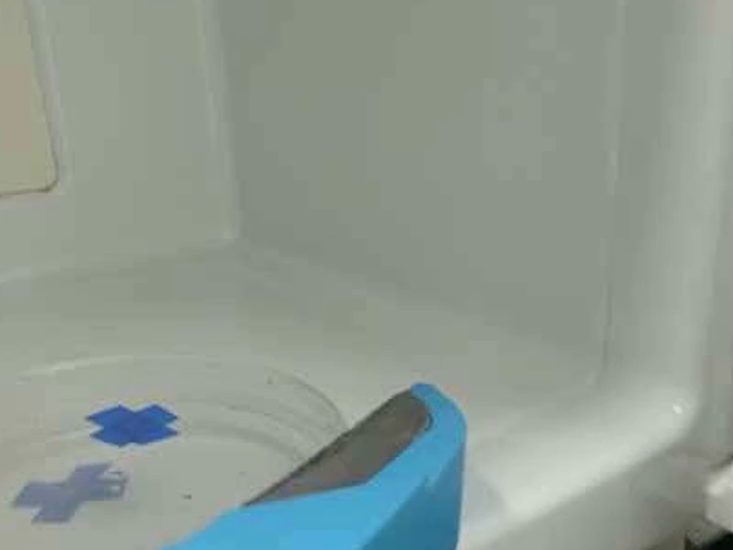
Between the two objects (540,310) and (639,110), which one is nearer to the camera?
(639,110)

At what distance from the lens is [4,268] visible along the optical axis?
39.9 centimetres

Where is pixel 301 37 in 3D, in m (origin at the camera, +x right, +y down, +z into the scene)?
(-0.029, -0.107, 0.369)

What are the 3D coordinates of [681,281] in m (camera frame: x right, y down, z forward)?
(0.087, 0.002, 0.219)

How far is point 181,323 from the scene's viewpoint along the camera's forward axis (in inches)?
13.73

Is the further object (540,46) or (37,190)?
(37,190)

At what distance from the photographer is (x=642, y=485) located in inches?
8.61

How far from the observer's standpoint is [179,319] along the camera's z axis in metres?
0.35

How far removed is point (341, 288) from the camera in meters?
0.37

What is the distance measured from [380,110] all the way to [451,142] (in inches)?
1.89

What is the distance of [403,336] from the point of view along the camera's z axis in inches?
12.13

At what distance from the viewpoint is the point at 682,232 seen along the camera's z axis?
0.708ft

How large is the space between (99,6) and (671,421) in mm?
326

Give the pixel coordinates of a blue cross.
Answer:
(135, 425)

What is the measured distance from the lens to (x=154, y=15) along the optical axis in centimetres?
41.2

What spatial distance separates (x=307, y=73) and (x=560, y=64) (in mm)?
156

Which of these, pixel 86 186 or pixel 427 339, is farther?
pixel 86 186

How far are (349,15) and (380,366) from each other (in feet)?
0.49
